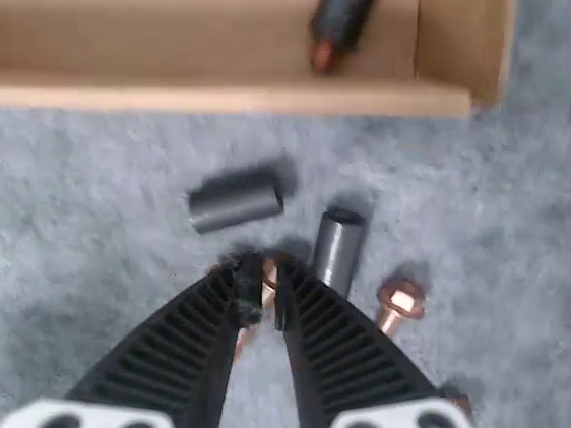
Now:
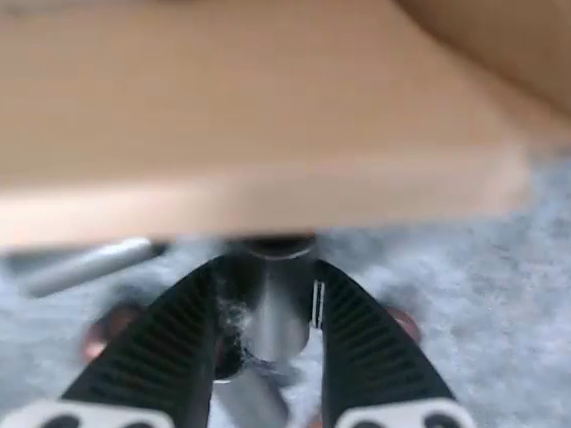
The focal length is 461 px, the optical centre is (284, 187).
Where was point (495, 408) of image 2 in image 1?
[472, 375]
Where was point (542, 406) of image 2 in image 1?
[508, 376]
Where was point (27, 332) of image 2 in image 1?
[148, 266]
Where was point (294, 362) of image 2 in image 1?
hidden
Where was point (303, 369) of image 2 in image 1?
hidden
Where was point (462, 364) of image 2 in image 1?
[447, 327]
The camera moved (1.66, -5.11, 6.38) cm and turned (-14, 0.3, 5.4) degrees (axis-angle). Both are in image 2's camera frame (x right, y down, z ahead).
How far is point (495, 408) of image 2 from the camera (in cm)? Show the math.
Same point in image 1: (472, 375)
Lens distortion: small
With the camera's turn undone = (472, 375) rotated by (14, -0.3, -5.4) degrees = (469, 236)
Parallax in y = 236 - 408 = -172 px
Pixels from centre = 236 - 187 = 49 px
Depth = (focal length * move down - pixels from centre * move ahead) / parallax = (461 * (-5.11) - 49 * 6.38) / (-172) = (-2355.71 - 312.62) / (-172) = -2668.33 / (-172) = 15.5 cm
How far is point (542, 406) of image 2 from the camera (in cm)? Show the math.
Same point in image 1: (508, 376)
Lens distortion: small
With the camera's turn undone = (508, 376) rotated by (14, -0.3, -5.4) degrees = (502, 234)
Parallax in y = 234 - 406 = -172 px
Pixels from centre = 234 - 187 = 47 px
Depth = (focal length * move down - pixels from centre * move ahead) / parallax = (461 * (-5.11) - 47 * 6.38) / (-172) = (-2355.71 - 299.86) / (-172) = -2655.57 / (-172) = 15.4 cm
